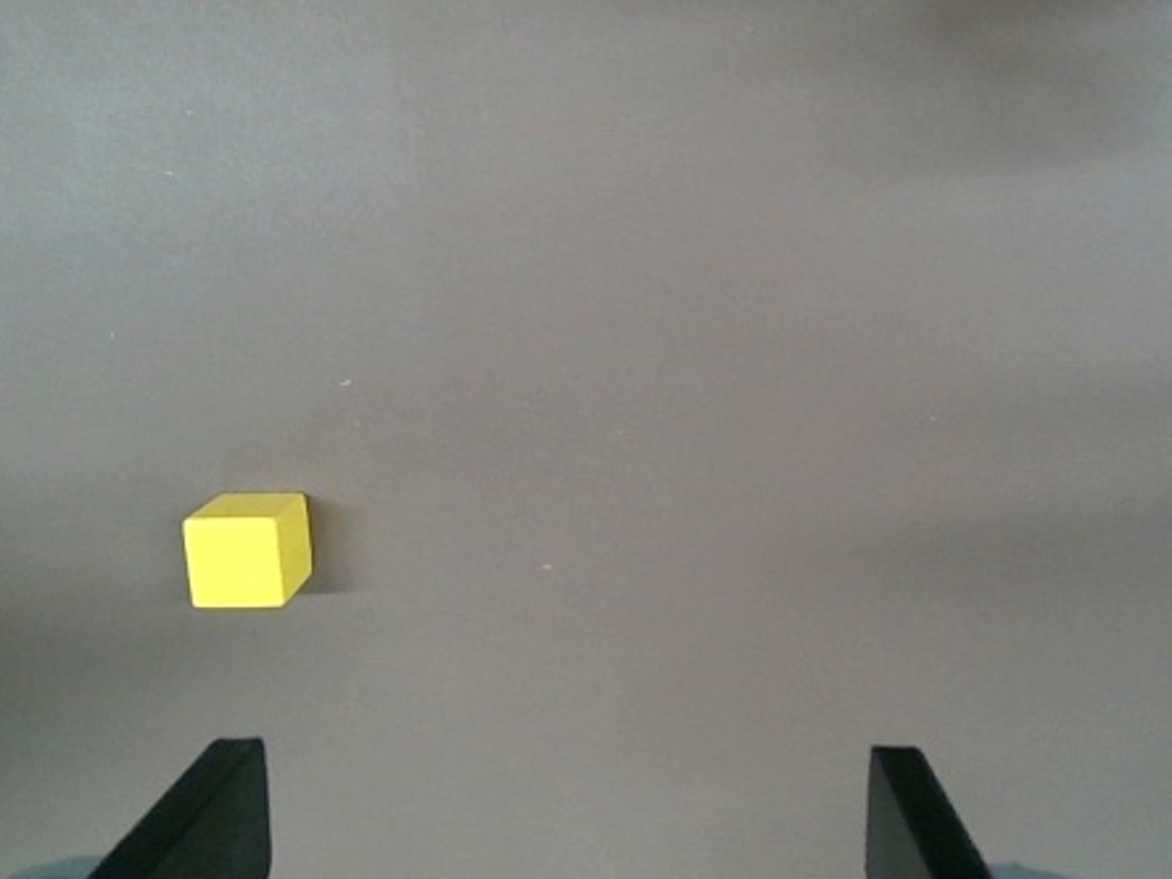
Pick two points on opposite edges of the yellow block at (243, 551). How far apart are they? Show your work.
Physical span ≈ 6.3 cm
Opposite edges: (186, 551), (310, 551)
Apparent span = 310 - 186 = 124 px
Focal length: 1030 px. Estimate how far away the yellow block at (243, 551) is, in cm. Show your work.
Distance from the camera = focal length * physical span / apparent span = 1030 * 6.3 / 124 = 52.3 cm
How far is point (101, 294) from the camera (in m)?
0.554
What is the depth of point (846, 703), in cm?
59.4
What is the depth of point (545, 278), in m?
0.550
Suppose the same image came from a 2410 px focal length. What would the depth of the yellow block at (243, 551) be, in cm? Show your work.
Distance from the camera = focal length * physical span / apparent span = 2410 * 6.3 / 124 = 122.4 cm
